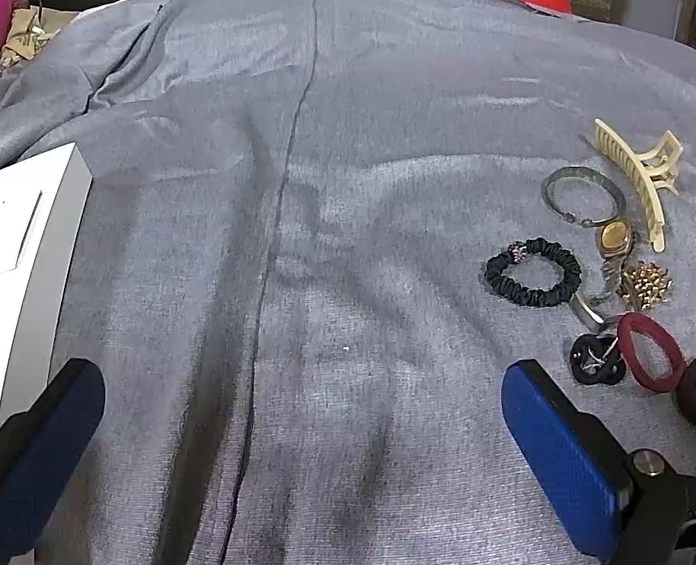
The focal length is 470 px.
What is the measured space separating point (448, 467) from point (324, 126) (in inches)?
12.90

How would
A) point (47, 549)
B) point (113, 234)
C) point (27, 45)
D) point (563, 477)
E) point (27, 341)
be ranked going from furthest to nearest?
1. point (27, 45)
2. point (113, 234)
3. point (27, 341)
4. point (47, 549)
5. point (563, 477)

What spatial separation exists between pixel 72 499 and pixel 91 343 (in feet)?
0.34

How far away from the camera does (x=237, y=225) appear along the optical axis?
31.6 cm

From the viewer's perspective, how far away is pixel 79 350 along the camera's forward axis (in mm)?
252

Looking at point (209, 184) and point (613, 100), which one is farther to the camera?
point (613, 100)

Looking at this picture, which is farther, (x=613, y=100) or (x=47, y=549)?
(x=613, y=100)

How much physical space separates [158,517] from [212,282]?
14.7 cm

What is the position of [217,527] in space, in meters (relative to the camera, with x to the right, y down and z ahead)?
(-0.056, 0.114, 0.187)

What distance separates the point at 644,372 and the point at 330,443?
0.16 metres

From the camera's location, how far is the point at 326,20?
0.57 metres

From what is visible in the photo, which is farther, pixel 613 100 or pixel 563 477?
pixel 613 100

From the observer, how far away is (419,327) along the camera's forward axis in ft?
0.83

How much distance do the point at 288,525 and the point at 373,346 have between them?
103mm

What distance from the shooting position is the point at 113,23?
55.7cm

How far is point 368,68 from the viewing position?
51.8 cm

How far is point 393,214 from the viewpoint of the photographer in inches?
12.76

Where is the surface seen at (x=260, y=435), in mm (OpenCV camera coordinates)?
(-41, 76, 217)

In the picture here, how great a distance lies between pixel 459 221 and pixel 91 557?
296 mm

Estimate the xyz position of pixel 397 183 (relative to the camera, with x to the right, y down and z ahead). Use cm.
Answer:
(3.8, -7.4, 34.7)

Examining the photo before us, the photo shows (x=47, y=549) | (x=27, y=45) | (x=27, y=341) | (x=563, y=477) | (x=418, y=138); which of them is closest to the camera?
(x=563, y=477)

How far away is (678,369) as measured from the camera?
212 millimetres

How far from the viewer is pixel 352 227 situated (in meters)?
0.32
